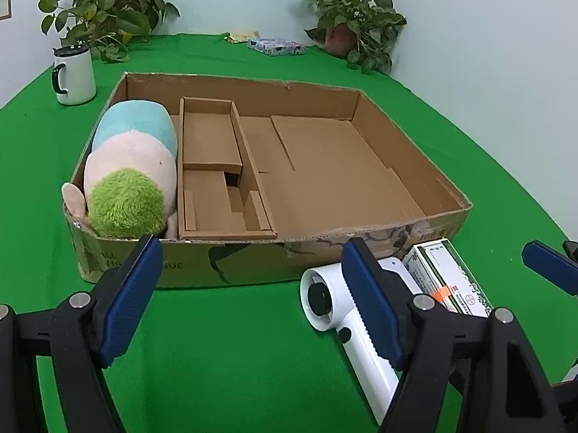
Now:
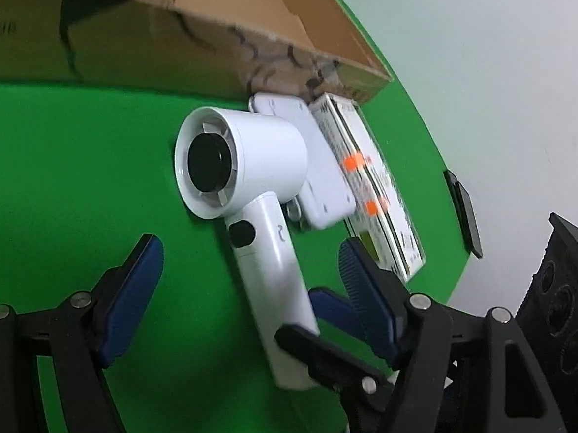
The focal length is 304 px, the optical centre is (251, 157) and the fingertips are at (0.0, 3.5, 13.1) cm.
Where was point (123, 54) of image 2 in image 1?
[254, 268]
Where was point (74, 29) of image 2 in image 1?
[219, 262]
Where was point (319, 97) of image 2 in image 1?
[410, 249]
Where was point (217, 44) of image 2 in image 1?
[313, 250]
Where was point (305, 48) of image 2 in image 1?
[380, 228]
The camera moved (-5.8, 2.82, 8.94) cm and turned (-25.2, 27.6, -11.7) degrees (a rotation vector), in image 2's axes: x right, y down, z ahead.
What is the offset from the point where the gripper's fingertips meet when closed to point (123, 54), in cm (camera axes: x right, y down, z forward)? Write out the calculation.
Same point in image 1: (254, 268)
Lens distortion: too large to triangulate
Estimated depth ≈ 14.9 cm
Right of the camera ≈ -7.0 cm
Down from the camera ≈ -5.6 cm
From the fingertips = (right, down, depth) - fingertips = (-7.0, -5.6, 14.9) - (0.0, 3.5, 13.1) = (-7.0, -9.1, 1.8) cm
Would the fingertips close on that exact spot? no
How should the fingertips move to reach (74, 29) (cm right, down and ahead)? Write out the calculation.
Same point in image 1: (219, 262)
Lens distortion: too large to triangulate
Estimated depth ≈ 11.9 cm
Right of the camera ≈ -8.6 cm
Down from the camera ≈ -6.2 cm
From the fingertips = (right, down, depth) - fingertips = (-8.6, -6.2, 11.9) - (0.0, 3.5, 13.1) = (-8.6, -9.7, -1.2) cm
Would the fingertips close on that exact spot? no
